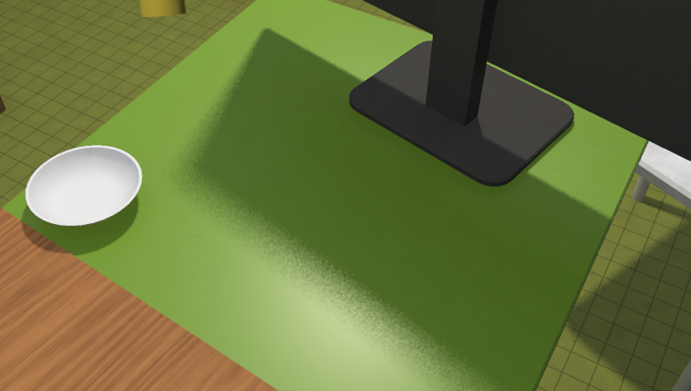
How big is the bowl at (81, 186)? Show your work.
True span ≈ 11.2 cm
Endpoints: (27, 203), (140, 169)
Apparent span = √((140 − 27)² + (203 − 169)²) = 118 px
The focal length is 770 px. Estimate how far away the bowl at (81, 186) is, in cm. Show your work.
Depth = focal length × true span ÷ apparent span = 770 × 11.2 ÷ 118 = 73.1 cm
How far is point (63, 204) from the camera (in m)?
0.770
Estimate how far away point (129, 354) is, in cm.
65.3
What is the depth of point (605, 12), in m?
0.684
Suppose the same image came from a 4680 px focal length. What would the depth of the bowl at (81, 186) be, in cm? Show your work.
Depth = focal length × true span ÷ apparent span = 4680 × 11.2 ÷ 118 = 444.2 cm
